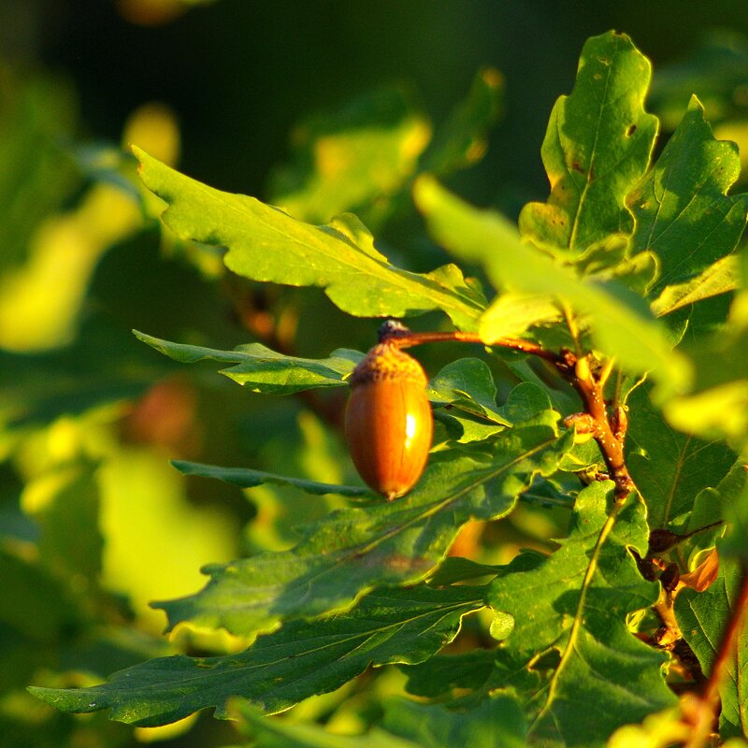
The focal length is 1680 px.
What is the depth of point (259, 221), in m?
0.298
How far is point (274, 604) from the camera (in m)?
0.271
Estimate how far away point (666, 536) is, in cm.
31.5
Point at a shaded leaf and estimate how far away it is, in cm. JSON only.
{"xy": [282, 660], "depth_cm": 31.9}
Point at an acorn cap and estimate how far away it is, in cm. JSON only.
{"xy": [388, 366], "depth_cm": 29.4}
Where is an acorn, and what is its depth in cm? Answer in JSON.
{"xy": [388, 416], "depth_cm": 29.2}
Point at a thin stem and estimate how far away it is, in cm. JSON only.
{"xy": [471, 338], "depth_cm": 28.9}
